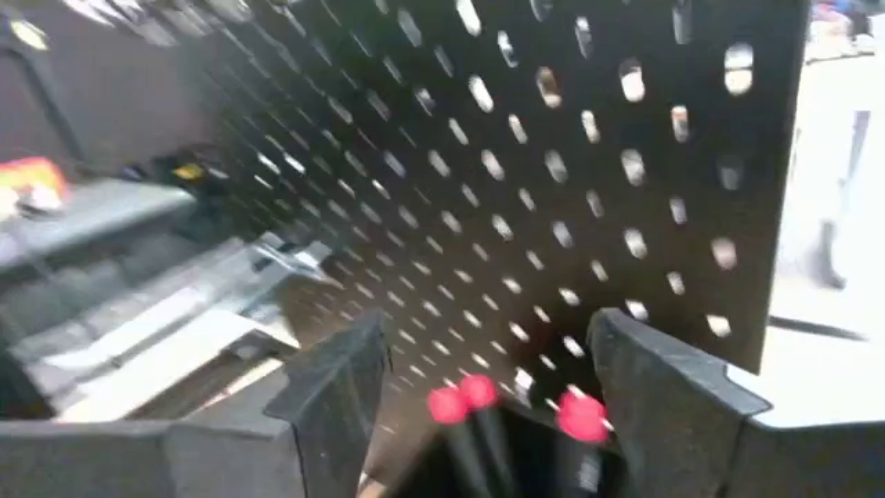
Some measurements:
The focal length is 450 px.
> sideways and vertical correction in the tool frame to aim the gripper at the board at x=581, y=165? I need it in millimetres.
right: 33 mm, up: 29 mm
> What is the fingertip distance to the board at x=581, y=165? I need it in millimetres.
70 mm
